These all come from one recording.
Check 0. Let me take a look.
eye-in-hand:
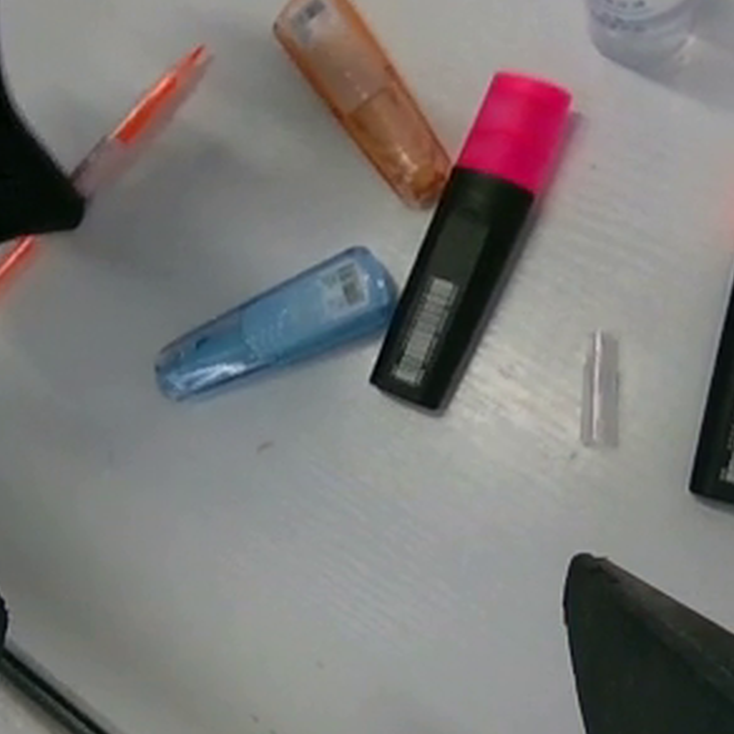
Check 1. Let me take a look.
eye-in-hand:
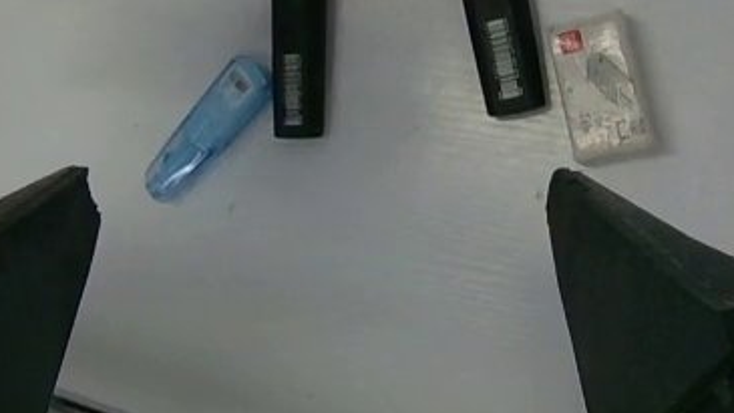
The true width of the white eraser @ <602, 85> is 29 millimetres.
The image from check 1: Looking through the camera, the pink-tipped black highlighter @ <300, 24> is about 357 millimetres away.
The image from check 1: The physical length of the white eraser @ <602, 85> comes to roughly 52 millimetres.
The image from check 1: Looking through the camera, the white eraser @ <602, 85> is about 295 millimetres away.
